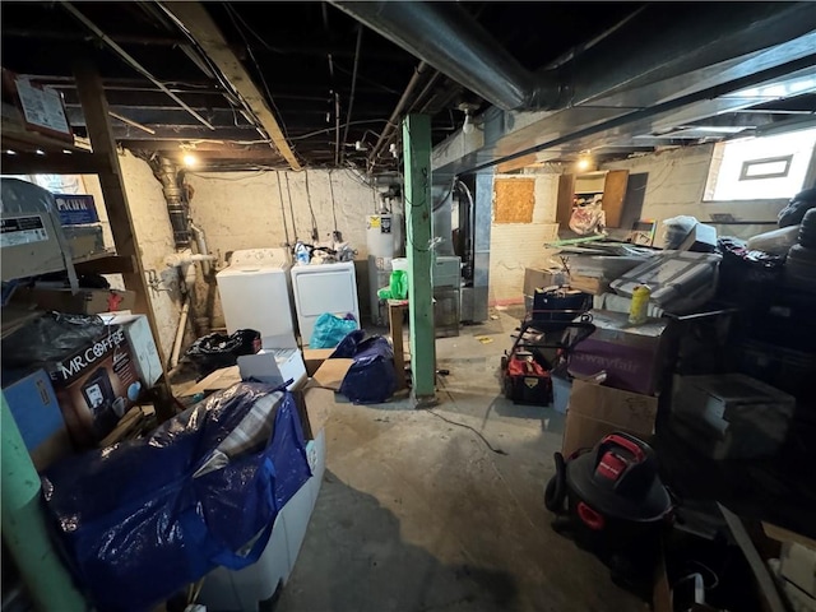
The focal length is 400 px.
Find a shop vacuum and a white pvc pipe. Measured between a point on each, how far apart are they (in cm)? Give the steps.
Shop vacuum: pixel (613, 505), depth ≈ 155.0 cm
White pvc pipe: pixel (180, 334), depth ≈ 345.8 cm
Difference across the image ≈ 282.3 cm
Depth difference = 345.8 - 155.0 = 190.8 cm
Total distance = √(difference across the image² + depth difference²) = √(282.3² + 190.8²) = 340.7 cm
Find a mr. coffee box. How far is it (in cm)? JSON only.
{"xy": [96, 386], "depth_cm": 119.4}
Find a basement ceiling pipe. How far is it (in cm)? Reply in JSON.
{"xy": [175, 202], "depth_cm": 349.8}
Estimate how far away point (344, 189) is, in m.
4.25
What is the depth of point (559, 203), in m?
4.66
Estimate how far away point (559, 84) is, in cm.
141.4
